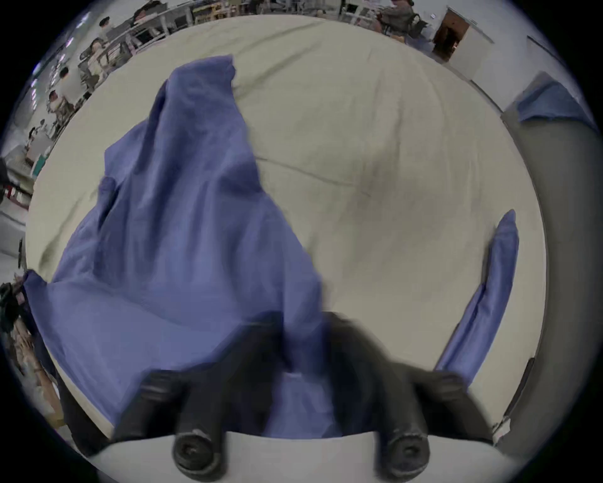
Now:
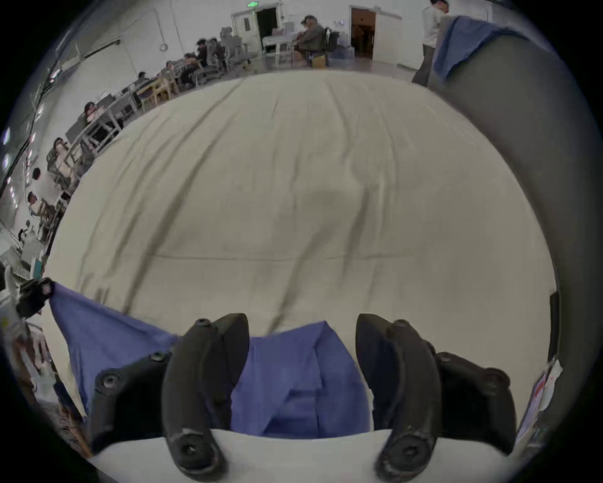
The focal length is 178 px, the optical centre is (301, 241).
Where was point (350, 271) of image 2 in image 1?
[442, 237]
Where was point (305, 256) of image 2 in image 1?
[408, 202]
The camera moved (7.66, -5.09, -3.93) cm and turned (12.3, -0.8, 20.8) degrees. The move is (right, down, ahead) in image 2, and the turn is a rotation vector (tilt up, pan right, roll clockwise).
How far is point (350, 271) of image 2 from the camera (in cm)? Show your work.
In image 1: (442, 237)
Lens distortion: too large to triangulate
Depth: about 17.0 cm
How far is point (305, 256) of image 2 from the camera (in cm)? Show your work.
In image 1: (408, 202)
Lens distortion: too large to triangulate
Depth: about 18.0 cm
